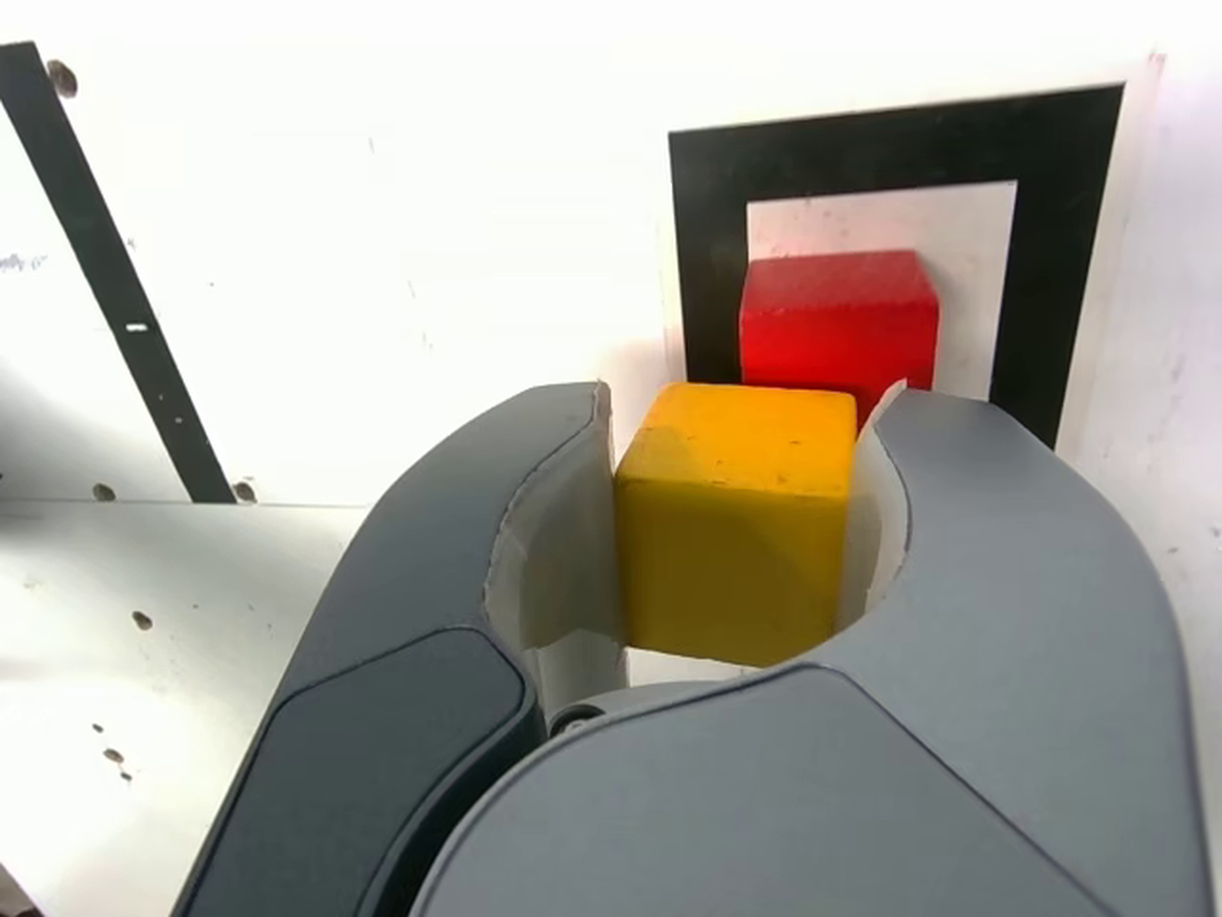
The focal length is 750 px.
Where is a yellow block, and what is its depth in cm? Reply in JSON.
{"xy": [697, 568], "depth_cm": 12.7}
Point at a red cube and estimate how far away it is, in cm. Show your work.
Position in the image: (837, 323)
Endpoints: (739, 344), (935, 334)
Size in pixels = √((935 − 739)² + (344 − 334)²) = 196 px
True size ≈ 3.9 cm
Depth = focal length × true size ÷ size in pixels = 750 × 3.9 ÷ 196 = 14.9 cm
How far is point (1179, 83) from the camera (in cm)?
15.4
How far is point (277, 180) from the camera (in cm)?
20.7
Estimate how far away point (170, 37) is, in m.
0.193
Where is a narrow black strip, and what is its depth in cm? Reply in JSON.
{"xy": [65, 153], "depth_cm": 21.7}
